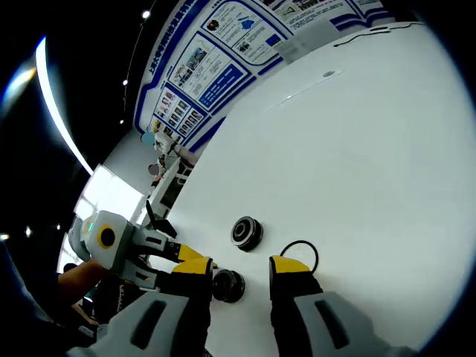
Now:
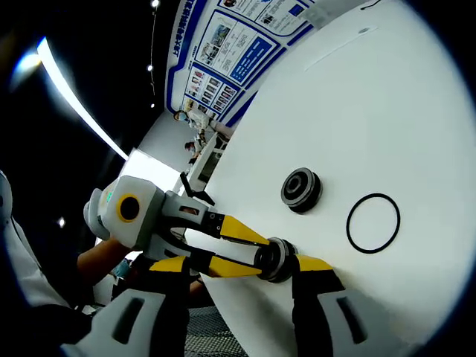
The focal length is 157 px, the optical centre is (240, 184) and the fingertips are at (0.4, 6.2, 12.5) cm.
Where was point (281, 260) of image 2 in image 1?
[230, 286]
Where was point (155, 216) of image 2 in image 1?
[127, 244]
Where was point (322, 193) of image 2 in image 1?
[263, 235]
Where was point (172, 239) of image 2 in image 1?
[140, 263]
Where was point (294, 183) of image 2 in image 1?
[240, 229]
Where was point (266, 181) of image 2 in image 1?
[218, 219]
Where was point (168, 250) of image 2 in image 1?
[138, 272]
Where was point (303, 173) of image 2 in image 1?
[247, 221]
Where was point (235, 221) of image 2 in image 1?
[189, 249]
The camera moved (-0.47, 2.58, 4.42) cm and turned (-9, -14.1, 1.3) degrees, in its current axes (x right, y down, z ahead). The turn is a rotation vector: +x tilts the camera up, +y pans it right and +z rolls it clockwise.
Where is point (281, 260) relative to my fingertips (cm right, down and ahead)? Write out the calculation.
Same point in image 1: (230, 286)
Lens distortion: too large to triangulate
Estimated depth ≈ 11.5 cm
Right of the camera ≈ 3.3 cm
Down from the camera ≈ 6.3 cm
Offset = (right, down, depth) − fingertips = (3.3, 6.3, 11.5) − (0.4, 6.2, 12.5) = (2.9, 0.1, -1.0) cm
Between the fingers? maybe
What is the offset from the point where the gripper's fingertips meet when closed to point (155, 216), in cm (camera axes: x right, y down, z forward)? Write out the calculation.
Same point in image 1: (127, 244)
Lens distortion: too large to triangulate
Estimated depth ≈ 15.8 cm
Right of the camera ≈ -9.7 cm
Down from the camera ≈ 3.6 cm
Offset = (right, down, depth) − fingertips = (-9.7, 3.6, 15.8) − (0.4, 6.2, 12.5) = (-10.1, -2.6, 3.3) cm
Between the fingers? no
